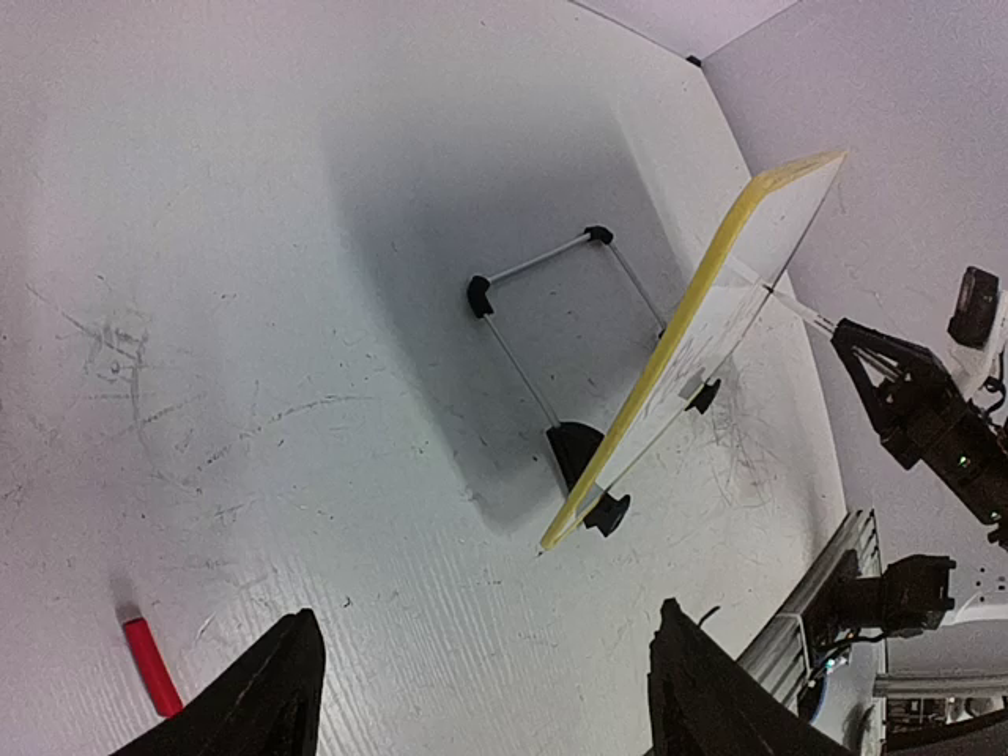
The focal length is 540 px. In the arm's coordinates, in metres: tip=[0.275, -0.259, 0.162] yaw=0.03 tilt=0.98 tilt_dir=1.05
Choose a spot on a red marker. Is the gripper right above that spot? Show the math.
Red marker: at (148, 660)
Where the gripper would land: (272, 580)
Error right in the image ≈ -0.056 m
Error up in the image ≈ -0.038 m
Image right, in the arm's axes = (cos(yaw), sin(yaw)) = (cos(0.03), sin(0.03)) = (1.000, 0.030)
Image up, in the arm's axes = (-sin(yaw), cos(yaw)) = (-0.030, 1.000)
Move = error right * image right + error up * image up = -0.056 * (1.000, 0.030) + (-0.038) * (-0.030, 1.000) = (-0.055, -0.040) m
Target = tip + move = (0.275, -0.259) + (-0.055, -0.040) = (0.220, -0.299) m
Length of the move = sqrt((-0.055)^2 + (-0.040)^2) = 0.068 m
Lined up (within 0.02 m)? 0.068 >= 0.02, so no
